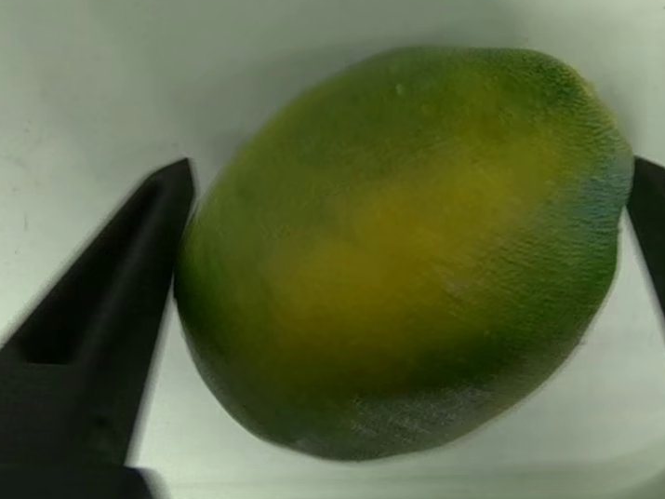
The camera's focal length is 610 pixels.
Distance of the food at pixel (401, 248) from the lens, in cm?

about 7.3 cm

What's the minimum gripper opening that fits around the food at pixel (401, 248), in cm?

about 6.9 cm

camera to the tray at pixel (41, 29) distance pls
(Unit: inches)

about 5.1 in

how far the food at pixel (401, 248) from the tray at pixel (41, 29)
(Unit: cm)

about 10.2 cm

